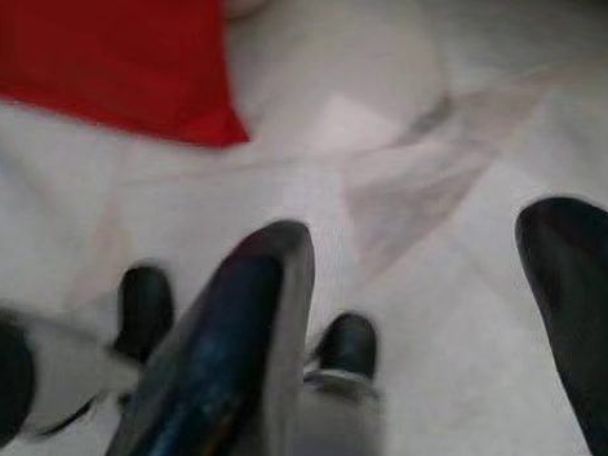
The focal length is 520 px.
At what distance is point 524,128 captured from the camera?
2.049 feet

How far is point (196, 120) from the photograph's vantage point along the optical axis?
0.60 metres

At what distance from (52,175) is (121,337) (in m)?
0.24

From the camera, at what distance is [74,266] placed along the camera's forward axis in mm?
686

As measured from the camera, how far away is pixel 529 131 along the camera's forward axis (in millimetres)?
623

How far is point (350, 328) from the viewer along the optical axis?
60.2 cm

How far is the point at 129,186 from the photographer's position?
0.67 meters

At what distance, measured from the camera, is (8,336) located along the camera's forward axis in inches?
13.00

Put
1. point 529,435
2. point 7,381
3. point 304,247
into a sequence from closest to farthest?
point 304,247 → point 7,381 → point 529,435

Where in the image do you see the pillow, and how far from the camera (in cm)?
[74, 12], 45.5 cm

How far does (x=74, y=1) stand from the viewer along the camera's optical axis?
1.451ft

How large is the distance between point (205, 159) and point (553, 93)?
0.45 meters

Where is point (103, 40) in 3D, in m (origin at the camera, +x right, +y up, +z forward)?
(-0.183, 0.172, 0.482)

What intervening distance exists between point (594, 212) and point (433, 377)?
0.57 m

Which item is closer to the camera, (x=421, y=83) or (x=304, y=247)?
(x=304, y=247)

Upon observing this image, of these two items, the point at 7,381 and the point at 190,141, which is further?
the point at 190,141

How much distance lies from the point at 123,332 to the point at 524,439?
48.0cm

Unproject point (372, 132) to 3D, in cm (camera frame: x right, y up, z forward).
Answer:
(8.6, 11.9, 64.1)
